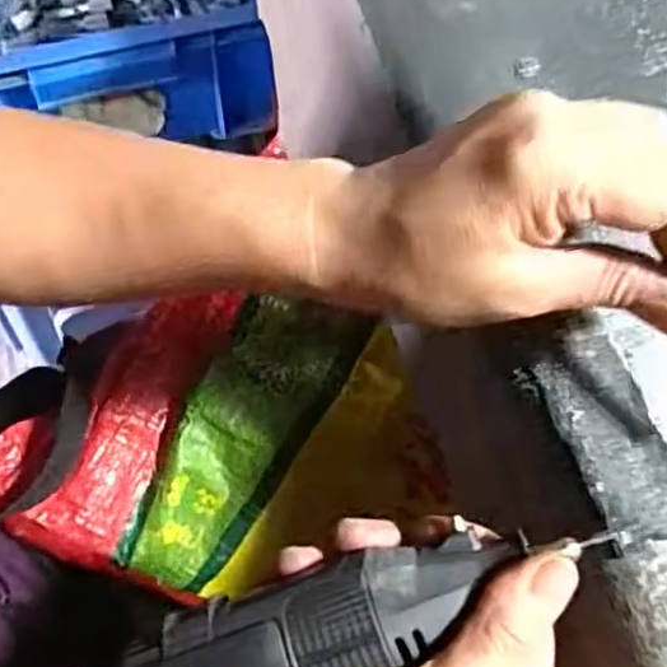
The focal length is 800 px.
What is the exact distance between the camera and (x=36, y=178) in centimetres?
27.9

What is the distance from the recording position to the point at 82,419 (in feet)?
1.384

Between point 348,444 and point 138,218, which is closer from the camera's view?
point 138,218

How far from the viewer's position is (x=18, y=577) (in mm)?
401

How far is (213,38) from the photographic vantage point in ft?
1.880

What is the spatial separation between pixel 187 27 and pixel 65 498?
340 millimetres

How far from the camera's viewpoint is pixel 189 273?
28.8 cm

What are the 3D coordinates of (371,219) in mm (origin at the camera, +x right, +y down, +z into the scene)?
(12, -38, 262)

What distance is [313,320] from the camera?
17.74 inches

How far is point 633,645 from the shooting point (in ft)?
0.901

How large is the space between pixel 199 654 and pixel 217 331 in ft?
0.715

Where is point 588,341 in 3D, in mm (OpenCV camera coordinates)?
(97, 3, 308)

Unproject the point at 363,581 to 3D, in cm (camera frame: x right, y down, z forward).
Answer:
(0.9, 7.8, 25.9)

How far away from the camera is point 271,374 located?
446 mm

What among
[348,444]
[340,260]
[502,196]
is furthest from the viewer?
[348,444]

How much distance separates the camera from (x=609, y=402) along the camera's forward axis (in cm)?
29.9

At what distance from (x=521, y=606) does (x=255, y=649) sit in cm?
8.3

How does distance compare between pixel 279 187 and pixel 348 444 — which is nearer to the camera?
pixel 279 187

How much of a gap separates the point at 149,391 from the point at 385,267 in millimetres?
221

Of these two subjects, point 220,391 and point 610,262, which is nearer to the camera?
point 610,262

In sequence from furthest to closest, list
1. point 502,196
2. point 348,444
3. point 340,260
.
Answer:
point 348,444 > point 340,260 > point 502,196

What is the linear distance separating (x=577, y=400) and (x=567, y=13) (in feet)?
0.629

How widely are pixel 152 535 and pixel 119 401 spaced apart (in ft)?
0.237
